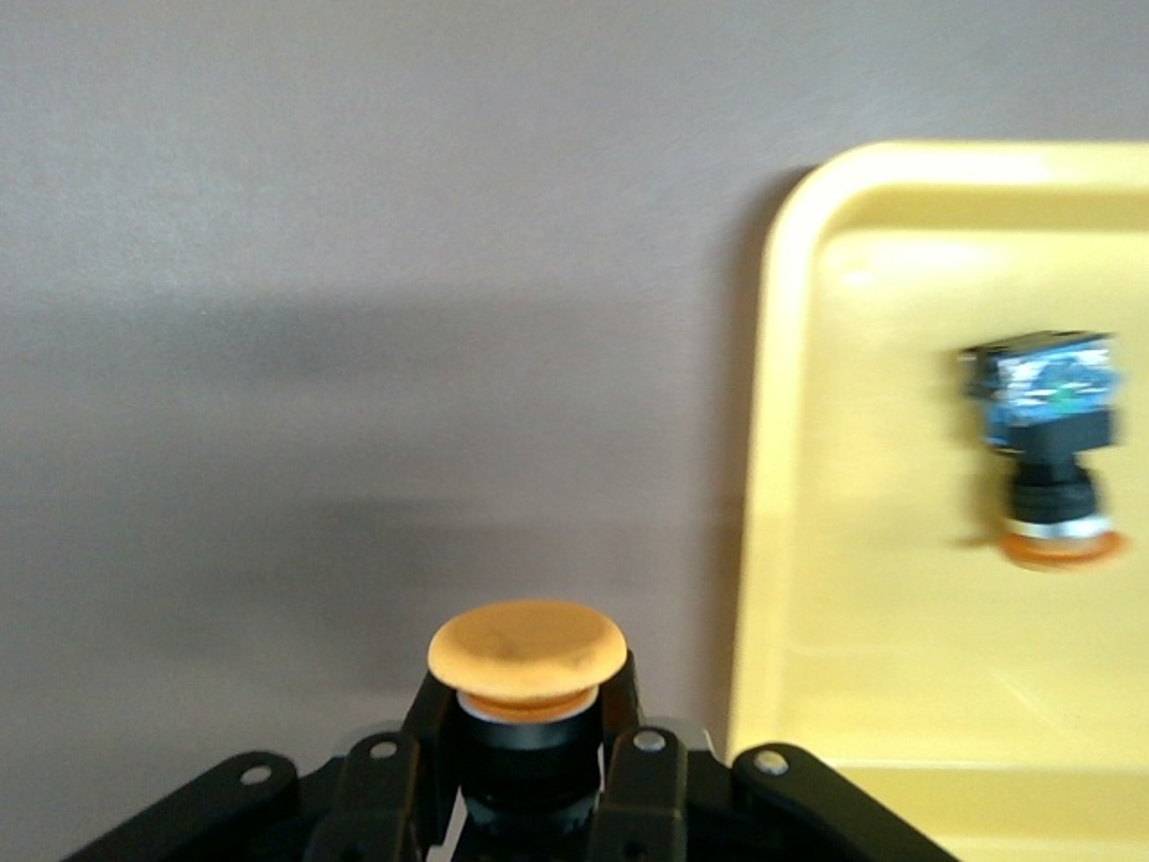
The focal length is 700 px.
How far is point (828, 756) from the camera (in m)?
0.287
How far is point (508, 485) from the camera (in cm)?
26.3
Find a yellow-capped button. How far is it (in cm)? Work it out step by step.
Location: (528, 650)
Endpoints: (427, 663), (626, 648)
Apparent size = sqrt((626 - 427)^2 + (663 - 648)^2) = 200 px
Physical size: about 3.9 cm
Depth = focal length * physical size / apparent size = 700 * 3.9 / 200 = 13.7 cm
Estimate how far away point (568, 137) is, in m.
0.236
